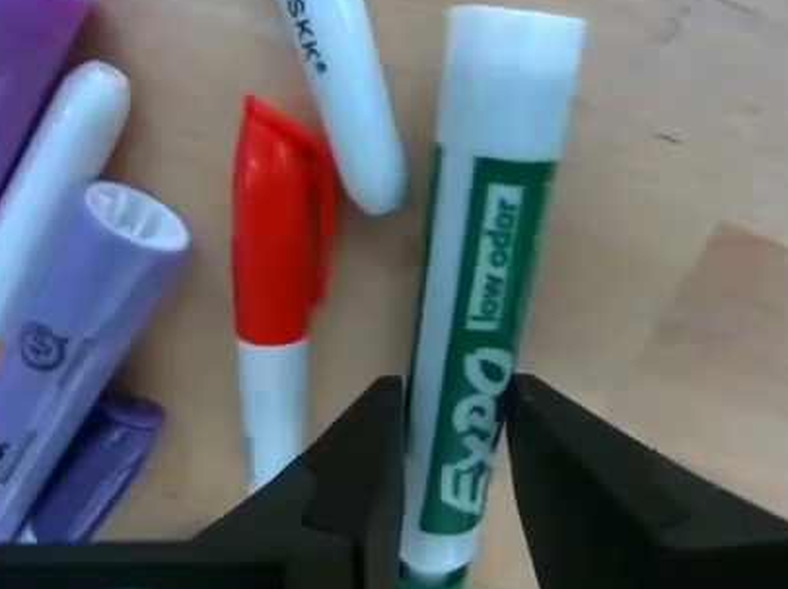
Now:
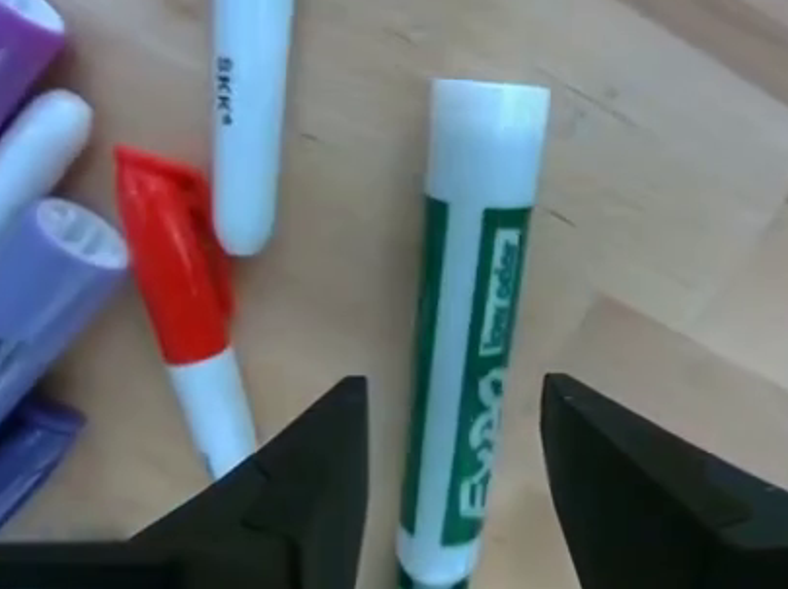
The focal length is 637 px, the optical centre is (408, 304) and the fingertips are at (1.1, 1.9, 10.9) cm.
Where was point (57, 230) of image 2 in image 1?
[109, 215]
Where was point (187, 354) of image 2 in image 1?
[275, 336]
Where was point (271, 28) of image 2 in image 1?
out of view
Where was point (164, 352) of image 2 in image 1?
[246, 336]
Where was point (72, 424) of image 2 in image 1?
[153, 420]
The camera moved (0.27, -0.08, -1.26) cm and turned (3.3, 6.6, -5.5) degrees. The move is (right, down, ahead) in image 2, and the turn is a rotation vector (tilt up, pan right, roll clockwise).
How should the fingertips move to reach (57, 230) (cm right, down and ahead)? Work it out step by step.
In image 1: (109, 215)
Lens distortion: small
With the camera's turn undone = (109, 215) rotated by (-3.3, -6.6, 5.5) degrees = (26, 214)
Shift in x = 26 - 57 = -31 px
Pixels from centre = 26 - 408 = -382 px
Depth = (focal length * move right - pixels from centre * move ahead) / shift = (637 * 0.27 - (-382) * (-1.26)) / (-31) = (171.99 - 481.32) / (-31) = -309.33 / (-31) = 10.0 cm
Right of the camera = (x - centre x) * depth / focal length = (57 - 408) * 10.0 / 637 = -5.5 cm
Down from the camera = (y - centre y) * depth / focal length = (230 - 304) * 10.0 / 637 = -1.2 cm
Offset = (right, down, depth) - fingertips = (-5.5, -1.2, 10.0) - (1.1, 1.9, 10.9) = (-6.6, -3.1, -0.9) cm
Would closing now pinch that exact spot? no
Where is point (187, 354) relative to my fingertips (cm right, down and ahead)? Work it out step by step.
In image 1: (275, 336)
Lens distortion: small
With the camera's turn undone = (275, 336) rotated by (-3.3, -6.6, 5.5) degrees = (191, 358)
Shift in x = 191 - 187 = 4 px, too small to triangulate
Estimated depth ≈ 11.4 cm
Right of the camera = (x - centre x) * depth / focal length = (187 - 408) * 11.4 / 637 = -4.0 cm
Down from the camera = (y - centre y) * depth / focal length = (354 - 304) * 11.4 / 637 = 0.9 cm
Offset = (right, down, depth) - fingertips = (-4.0, 0.9, 11.4) - (1.1, 1.9, 10.9) = (-5.1, -1.0, 0.5) cm
Would closing now pinch that exact spot? no
